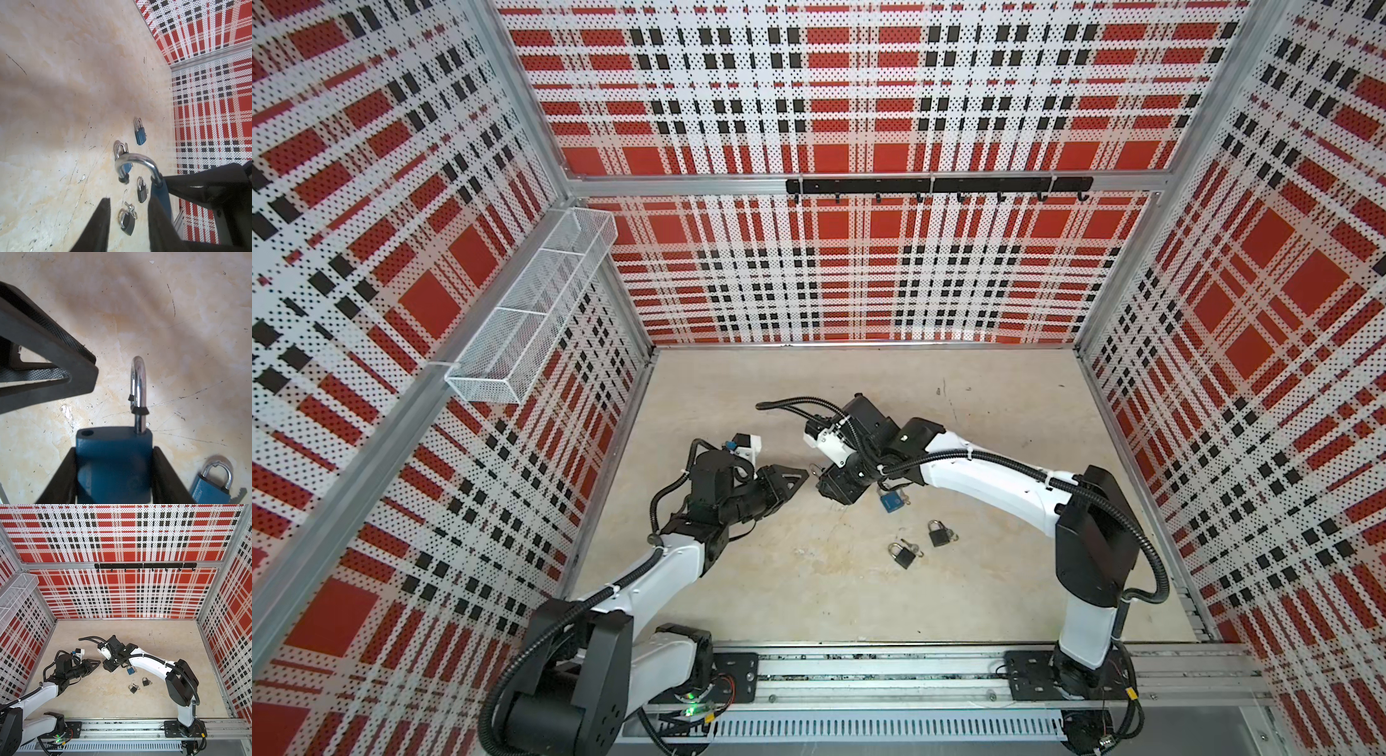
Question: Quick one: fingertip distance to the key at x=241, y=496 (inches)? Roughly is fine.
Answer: 8

